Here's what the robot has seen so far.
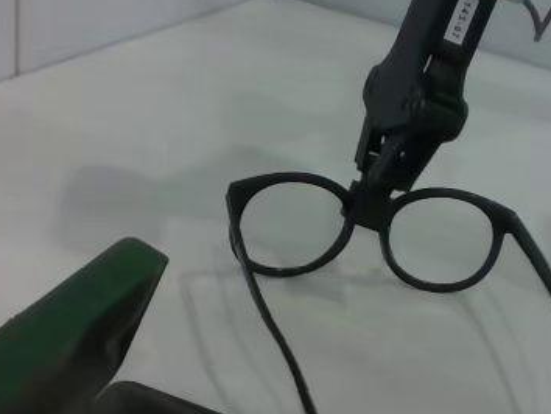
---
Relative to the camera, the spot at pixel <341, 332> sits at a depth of 44 centimeters.
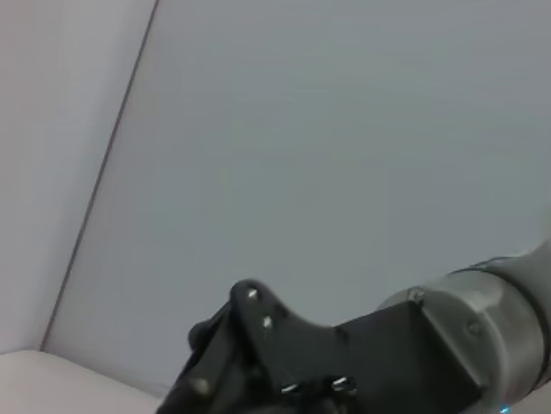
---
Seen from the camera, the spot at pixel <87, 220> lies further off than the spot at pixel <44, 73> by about 15 centimeters.
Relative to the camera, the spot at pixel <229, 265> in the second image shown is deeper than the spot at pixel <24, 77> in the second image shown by 13 centimeters.
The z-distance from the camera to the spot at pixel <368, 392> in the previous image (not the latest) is 40 centimeters.
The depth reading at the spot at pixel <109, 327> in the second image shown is 88 centimeters.
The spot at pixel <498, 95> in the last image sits 79 centimeters from the camera.
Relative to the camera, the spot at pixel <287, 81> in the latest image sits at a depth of 84 centimeters.
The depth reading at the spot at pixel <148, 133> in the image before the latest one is 61 centimeters.
